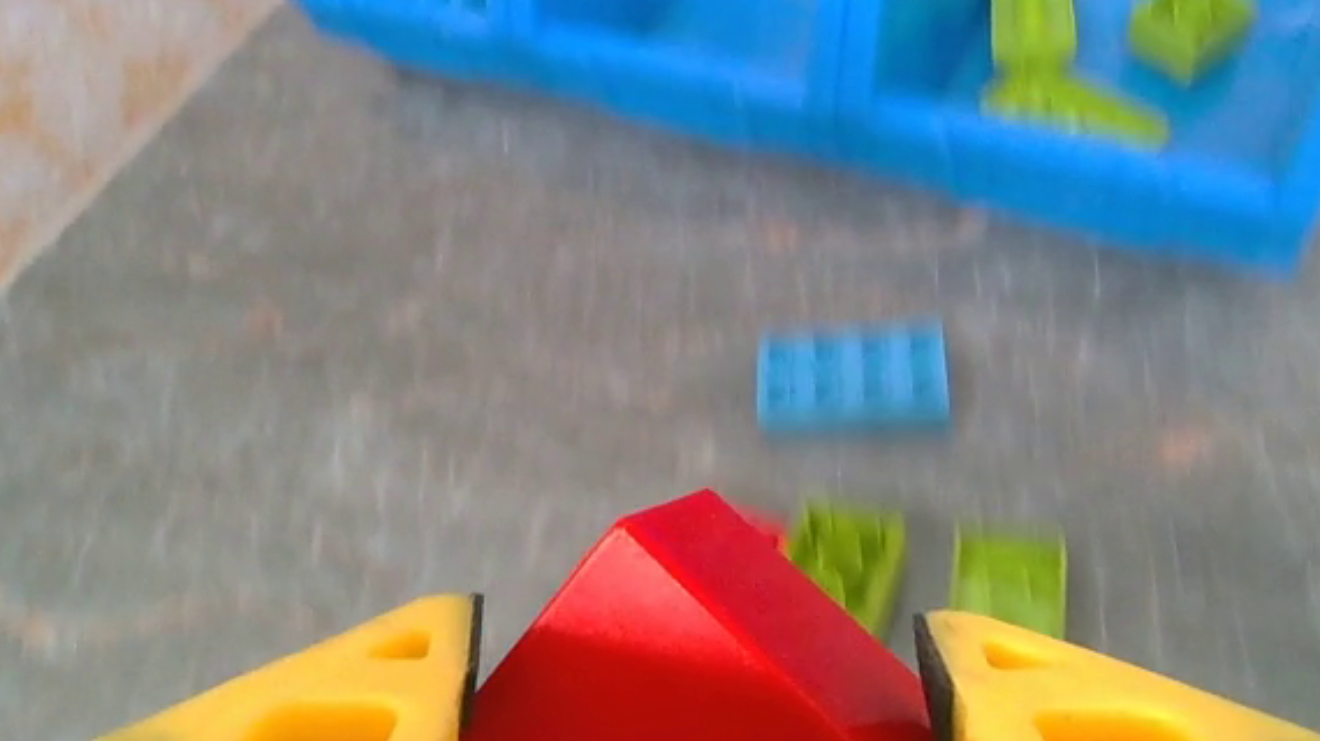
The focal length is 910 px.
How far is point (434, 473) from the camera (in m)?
0.348
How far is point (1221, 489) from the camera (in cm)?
27.7
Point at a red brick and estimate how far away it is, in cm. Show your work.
Position in the image: (691, 737)
Opposite edges: (485, 683), (918, 683)
Span in the image = 918 - 485 = 433 px
Real span: about 3.6 cm
Depth = focal length * real span / span in the image = 910 * 3.6 / 433 = 7.6 cm
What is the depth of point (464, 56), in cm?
41.9
